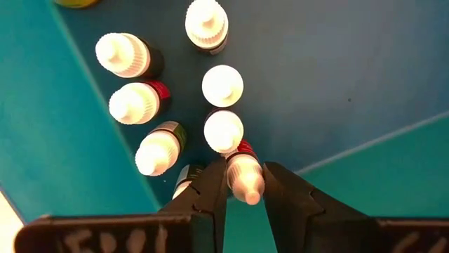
Estimate the real-world distance between the tiny white-topped bottle at (223, 126) and the white cap at (122, 51). (in cm)
4.7
Not the length, the width: how wide is the tiny white-topped bottle at (223, 126), in cm?
1.6
what depth is the small white-capped bottle at (163, 144) at
(in cm)
9.8
Please work out how wide the white cap at (122, 51) is. (in cm)
2.1
